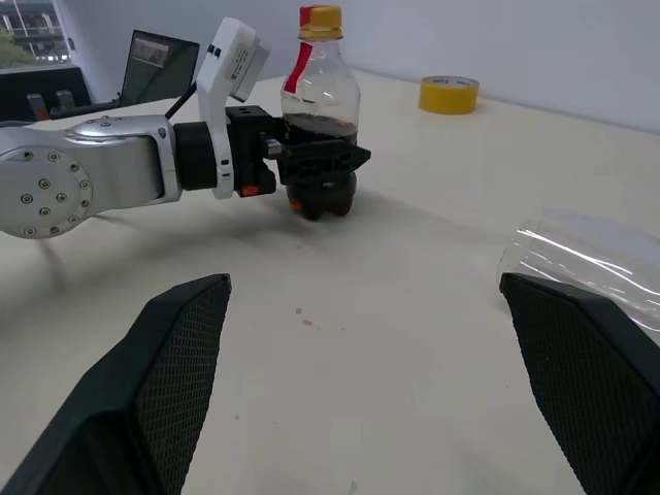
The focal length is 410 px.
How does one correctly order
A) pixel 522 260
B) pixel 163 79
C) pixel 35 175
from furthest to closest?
1. pixel 163 79
2. pixel 522 260
3. pixel 35 175

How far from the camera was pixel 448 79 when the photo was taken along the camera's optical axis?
671mm

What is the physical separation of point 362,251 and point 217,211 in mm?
148

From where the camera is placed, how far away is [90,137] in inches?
10.45

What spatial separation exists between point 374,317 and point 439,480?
0.354 ft

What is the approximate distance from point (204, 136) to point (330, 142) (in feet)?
0.316

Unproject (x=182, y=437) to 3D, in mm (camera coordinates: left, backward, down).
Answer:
(25, -71, 33)

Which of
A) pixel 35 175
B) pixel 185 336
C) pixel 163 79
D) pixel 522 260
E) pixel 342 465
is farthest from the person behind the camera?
pixel 163 79

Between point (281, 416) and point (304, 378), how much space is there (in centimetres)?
2.6

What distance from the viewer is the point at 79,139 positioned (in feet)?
0.864

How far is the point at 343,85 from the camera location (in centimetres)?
32.1

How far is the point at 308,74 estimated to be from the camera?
12.17 inches

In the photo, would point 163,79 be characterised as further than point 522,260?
Yes

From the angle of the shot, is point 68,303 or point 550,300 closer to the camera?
point 550,300

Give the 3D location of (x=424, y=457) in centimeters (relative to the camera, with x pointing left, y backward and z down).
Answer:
(-4.7, -19.0, 9.8)

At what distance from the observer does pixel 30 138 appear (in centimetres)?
24.6

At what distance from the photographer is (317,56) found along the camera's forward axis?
308 mm

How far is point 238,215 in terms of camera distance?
0.381 meters

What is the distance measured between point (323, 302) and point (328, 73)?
175mm

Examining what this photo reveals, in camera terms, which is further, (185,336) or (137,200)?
(137,200)

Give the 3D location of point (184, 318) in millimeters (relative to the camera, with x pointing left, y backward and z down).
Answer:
(26, -74, 13)

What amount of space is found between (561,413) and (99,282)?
310 millimetres

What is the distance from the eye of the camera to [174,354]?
69mm
